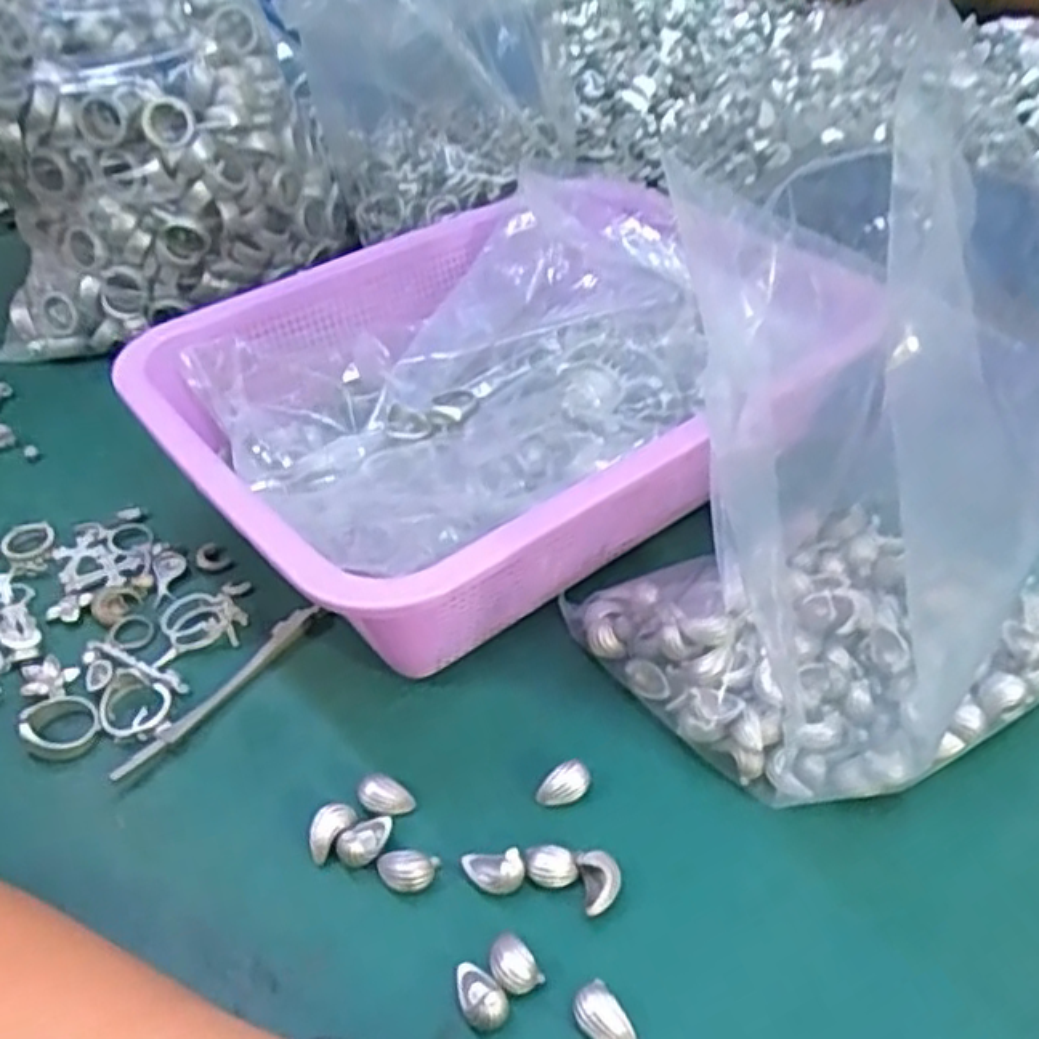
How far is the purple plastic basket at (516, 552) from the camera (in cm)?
43.9
